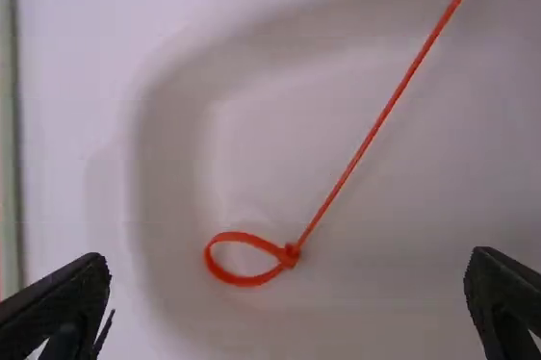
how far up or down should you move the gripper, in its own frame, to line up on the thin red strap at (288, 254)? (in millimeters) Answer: 51 millimeters down.
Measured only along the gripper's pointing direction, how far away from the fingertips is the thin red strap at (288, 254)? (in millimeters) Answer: 59 millimeters.
